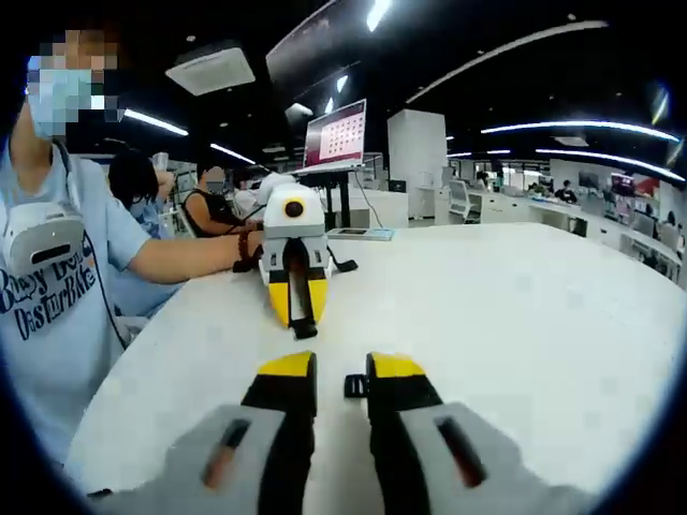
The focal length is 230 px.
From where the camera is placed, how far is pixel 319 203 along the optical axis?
26.6cm

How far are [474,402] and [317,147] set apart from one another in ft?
2.90

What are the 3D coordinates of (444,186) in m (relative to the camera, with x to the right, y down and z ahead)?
(1.664, -1.153, 3.306)

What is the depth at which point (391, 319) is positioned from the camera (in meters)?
0.21

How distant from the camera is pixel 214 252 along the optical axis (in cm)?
33.7

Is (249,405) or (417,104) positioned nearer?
(249,405)

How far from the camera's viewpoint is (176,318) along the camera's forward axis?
212 millimetres

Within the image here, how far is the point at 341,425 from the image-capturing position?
0.353 ft

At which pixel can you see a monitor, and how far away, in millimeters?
(336, 133), 714 millimeters

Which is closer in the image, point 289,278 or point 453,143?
point 289,278

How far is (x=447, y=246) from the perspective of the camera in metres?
0.42

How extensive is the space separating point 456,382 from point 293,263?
21.9 cm

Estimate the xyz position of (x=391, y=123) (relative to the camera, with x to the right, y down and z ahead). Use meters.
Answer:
(1.106, -3.035, 4.455)

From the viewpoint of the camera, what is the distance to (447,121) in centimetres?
429.6

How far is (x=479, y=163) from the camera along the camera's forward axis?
472.6 cm

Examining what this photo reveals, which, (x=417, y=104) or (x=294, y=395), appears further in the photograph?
(x=417, y=104)

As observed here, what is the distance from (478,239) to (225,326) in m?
0.52

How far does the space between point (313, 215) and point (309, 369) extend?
0.20 metres
